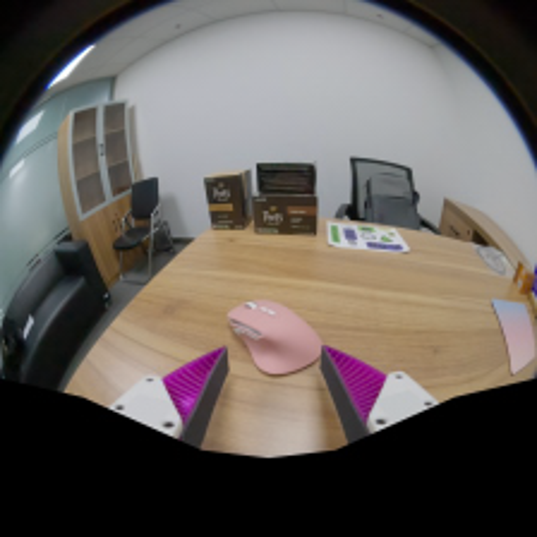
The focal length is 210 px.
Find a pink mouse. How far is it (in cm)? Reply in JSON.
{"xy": [279, 341], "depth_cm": 21.3}
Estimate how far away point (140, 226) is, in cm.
184.2
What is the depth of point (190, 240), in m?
2.202
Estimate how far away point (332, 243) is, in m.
0.447
